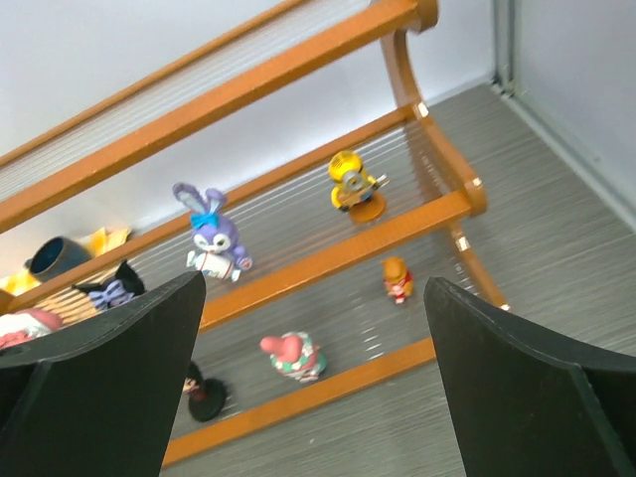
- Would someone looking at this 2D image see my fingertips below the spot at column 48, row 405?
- No
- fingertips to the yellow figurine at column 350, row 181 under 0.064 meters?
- No
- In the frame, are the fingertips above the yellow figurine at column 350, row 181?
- No
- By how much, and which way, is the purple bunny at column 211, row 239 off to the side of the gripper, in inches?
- 3.2 inches left
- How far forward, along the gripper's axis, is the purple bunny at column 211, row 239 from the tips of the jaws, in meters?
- About 0.110 meters
